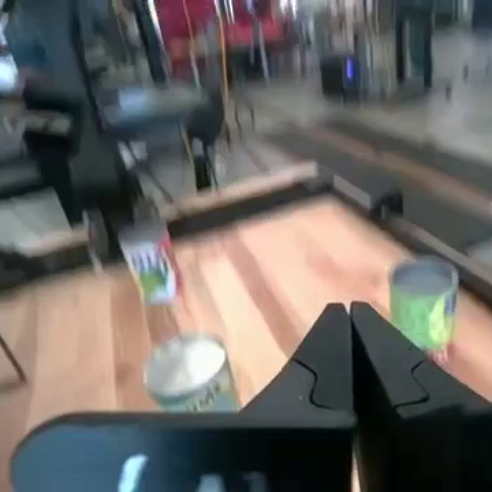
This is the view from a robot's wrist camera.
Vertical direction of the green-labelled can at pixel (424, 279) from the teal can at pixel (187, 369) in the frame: up
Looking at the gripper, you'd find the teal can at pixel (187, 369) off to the left in this shot.
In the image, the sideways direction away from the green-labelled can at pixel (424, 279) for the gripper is left.
